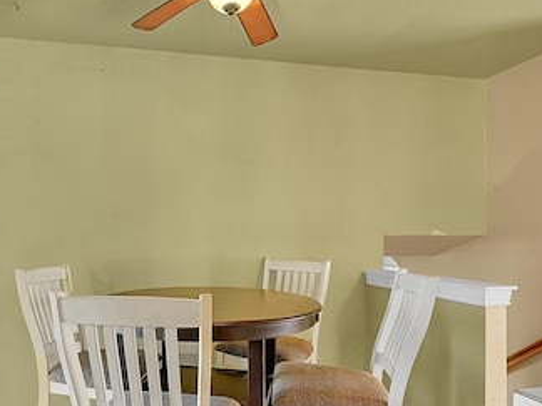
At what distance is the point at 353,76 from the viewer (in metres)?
3.35

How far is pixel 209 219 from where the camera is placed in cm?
290

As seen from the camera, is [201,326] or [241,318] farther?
[241,318]

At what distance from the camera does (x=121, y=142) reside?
8.91ft

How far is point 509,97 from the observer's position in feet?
11.7

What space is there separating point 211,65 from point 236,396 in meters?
2.00

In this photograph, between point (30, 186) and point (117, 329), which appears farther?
point (30, 186)

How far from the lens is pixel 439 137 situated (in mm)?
3566

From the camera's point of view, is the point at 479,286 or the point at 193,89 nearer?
the point at 479,286

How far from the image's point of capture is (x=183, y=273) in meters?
2.80

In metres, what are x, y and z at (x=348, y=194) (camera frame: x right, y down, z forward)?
(0.50, -0.04, 3.29)

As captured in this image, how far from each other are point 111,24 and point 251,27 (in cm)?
92

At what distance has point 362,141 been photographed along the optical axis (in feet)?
11.0

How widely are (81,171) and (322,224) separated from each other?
161 centimetres

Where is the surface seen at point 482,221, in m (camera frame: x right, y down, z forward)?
(1.48, 0.16, 3.66)

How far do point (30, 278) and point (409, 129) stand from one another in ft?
8.82

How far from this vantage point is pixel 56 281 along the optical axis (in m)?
2.15

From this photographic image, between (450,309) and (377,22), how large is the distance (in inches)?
61.9

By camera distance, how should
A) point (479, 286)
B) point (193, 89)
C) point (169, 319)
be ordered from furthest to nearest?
point (193, 89), point (479, 286), point (169, 319)

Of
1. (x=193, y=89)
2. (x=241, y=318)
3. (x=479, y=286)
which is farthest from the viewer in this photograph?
(x=193, y=89)

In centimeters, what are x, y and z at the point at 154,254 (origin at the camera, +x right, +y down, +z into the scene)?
(-73, 32, 274)

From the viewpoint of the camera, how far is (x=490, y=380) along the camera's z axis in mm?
2367

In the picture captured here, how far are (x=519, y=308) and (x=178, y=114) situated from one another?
8.46ft
